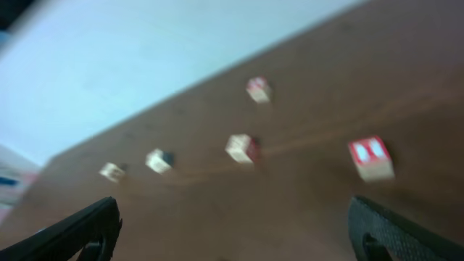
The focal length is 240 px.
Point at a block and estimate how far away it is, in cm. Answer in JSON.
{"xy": [370, 153], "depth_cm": 23.9}
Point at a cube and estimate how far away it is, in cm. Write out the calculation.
Location: (258, 89)
Endpoints: (252, 78), (265, 102)
Size in pixels = sqrt((265 - 252)^2 + (102 - 78)^2) = 27 px
True size ≈ 5.1 cm
Depth = focal length * true size / size in pixels = 240 * 5.1 / 27 = 45.3 cm
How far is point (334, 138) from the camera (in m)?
0.309
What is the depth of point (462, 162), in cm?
21.8
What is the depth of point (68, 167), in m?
0.773
